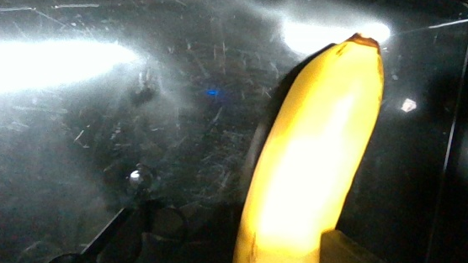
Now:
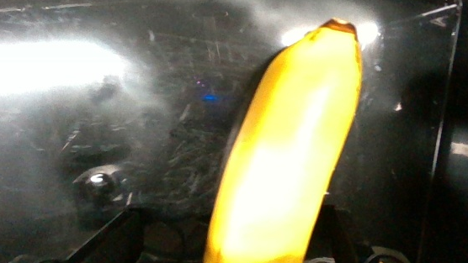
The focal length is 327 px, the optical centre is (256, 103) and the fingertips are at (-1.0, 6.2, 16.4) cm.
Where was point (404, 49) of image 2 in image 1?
[419, 58]
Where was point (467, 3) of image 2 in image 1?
out of view
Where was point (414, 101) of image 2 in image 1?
[427, 107]
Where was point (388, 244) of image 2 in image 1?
[399, 243]
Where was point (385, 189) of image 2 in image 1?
[399, 189]
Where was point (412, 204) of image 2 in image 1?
[424, 203]
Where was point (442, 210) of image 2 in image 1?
[452, 209]
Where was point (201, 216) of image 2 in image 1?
[230, 210]
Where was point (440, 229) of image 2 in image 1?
[450, 227]
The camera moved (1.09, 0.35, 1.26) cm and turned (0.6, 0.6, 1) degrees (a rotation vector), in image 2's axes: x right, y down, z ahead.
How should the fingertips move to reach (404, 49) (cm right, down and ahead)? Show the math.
In image 1: (419, 58)
Lens distortion: small
Corrected for the turn = (419, 58) rotated by (-0.6, -0.6, -1) degrees = (414, 59)
Parallax in x = 414 - 404 = 10 px
Pixels from centre = 414 - 256 = 158 px
Depth = (focal length * move right - pixels from centre * move ahead) / parallax = (327 * 1.09 - 158 * 1.26) / 10 = (356.43 - 199.08) / 10 = 157.35 / 10 = 15.7 cm
Right of the camera = (x - centre x) * depth / focal length = (404 - 256) * 15.7 / 327 = 7.1 cm
Down from the camera = (y - centre y) * depth / focal length = (49 - 103) * 15.7 / 327 = -2.6 cm
From the fingertips = (right, down, depth) - fingertips = (7.1, -2.6, 15.7) - (-1.0, 6.2, 16.4) = (8.1, -8.8, -0.7) cm
Is that point where the fingertips would close? no
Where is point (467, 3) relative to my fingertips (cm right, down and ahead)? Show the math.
In image 1: out of view, so can't triangulate
Depth ≈ 14.6 cm
Right of the camera = (x - centre x) * depth / focal length = (467 - 256) * 14.6 / 327 = 9.4 cm
Down from the camera = (y - centre y) * depth / focal length = (3 - 103) * 14.6 / 327 = -4.5 cm
From the fingertips = (right, down, depth) - fingertips = (9.4, -4.5, 14.6) - (-1.0, 6.2, 16.4) = (10.4, -10.7, -1.8) cm
Is that point where the fingertips would close? no
